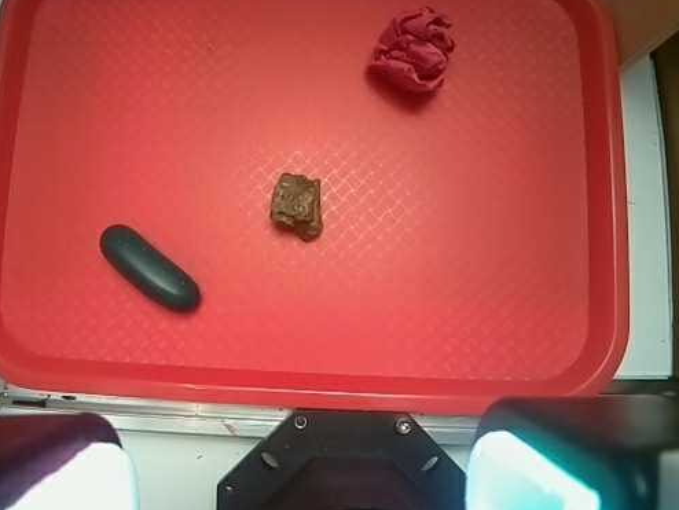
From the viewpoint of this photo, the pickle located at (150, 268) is 28 cm away.
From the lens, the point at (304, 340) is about 30 cm away.
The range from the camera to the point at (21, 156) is 29 cm.
